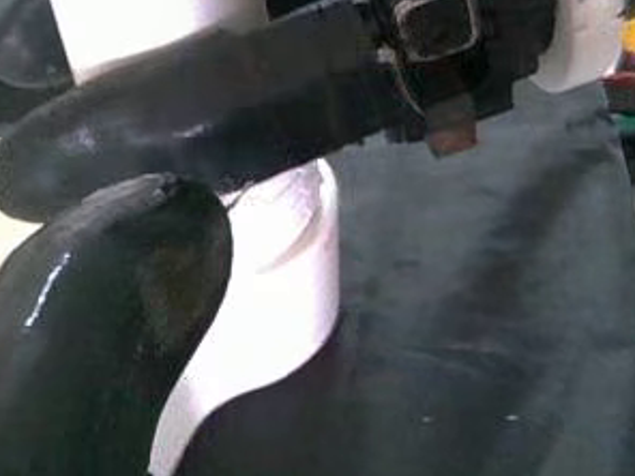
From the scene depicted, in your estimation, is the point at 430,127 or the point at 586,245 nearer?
the point at 430,127

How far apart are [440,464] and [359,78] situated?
13.1cm

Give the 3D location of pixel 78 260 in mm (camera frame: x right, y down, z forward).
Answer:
(-20, 2, 75)

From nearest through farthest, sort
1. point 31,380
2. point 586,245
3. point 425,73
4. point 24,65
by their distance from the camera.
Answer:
point 31,380 < point 425,73 < point 24,65 < point 586,245

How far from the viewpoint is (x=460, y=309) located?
28.0 cm

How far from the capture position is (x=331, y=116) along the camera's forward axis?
147 millimetres

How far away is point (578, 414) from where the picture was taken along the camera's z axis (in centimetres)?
24.0

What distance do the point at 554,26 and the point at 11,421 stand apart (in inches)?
4.52

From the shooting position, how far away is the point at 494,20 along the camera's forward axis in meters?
0.142

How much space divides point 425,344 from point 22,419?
21.5 cm

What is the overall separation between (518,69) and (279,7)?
50 millimetres

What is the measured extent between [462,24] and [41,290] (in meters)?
0.084

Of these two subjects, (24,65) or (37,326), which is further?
(24,65)

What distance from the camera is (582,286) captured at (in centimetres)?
27.9

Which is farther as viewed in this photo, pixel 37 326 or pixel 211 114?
pixel 211 114

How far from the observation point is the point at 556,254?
294 mm

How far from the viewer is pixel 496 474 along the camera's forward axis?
0.231 metres

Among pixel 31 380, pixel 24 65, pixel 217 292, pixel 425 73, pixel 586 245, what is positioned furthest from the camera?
pixel 586 245

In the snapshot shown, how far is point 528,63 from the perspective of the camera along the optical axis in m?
0.151

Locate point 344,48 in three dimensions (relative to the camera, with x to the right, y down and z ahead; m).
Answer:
(0.004, -0.031, 0.141)

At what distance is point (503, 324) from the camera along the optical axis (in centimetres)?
27.2

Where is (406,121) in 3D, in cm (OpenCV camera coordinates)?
(1.5, -2.0, 15.0)

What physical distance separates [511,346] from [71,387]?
0.212 meters
